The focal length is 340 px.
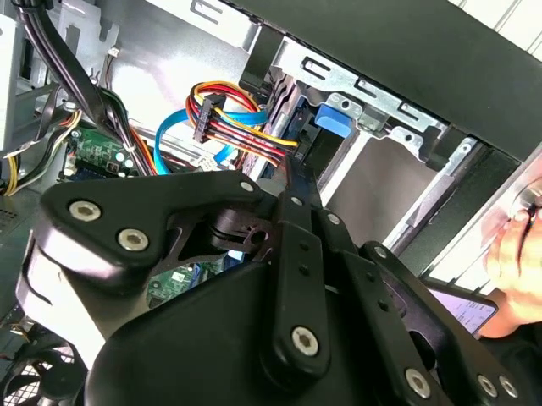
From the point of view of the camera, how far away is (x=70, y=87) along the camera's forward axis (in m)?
0.181

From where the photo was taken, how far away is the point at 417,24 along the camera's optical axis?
0.123 metres

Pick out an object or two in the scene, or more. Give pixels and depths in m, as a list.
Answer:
- phone (461, 306): 0.427 m

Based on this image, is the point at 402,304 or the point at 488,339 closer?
the point at 402,304

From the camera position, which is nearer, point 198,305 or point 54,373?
point 198,305

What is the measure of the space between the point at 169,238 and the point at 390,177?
181 mm

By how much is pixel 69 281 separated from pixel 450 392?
9.5 centimetres

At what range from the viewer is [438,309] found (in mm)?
104

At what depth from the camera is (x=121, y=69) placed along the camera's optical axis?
11.55 inches

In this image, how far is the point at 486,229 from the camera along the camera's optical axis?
382 millimetres

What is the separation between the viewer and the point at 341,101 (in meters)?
0.151

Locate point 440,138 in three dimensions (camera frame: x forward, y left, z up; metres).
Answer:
(0.151, -0.077, 0.028)

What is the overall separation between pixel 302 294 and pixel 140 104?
0.286 metres

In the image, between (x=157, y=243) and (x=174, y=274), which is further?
(x=174, y=274)

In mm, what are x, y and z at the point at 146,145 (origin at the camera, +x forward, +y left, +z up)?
(259, 96, 42)

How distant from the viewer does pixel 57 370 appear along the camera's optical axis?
0.333 metres

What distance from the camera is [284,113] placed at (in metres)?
0.169

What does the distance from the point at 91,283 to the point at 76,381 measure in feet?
1.123
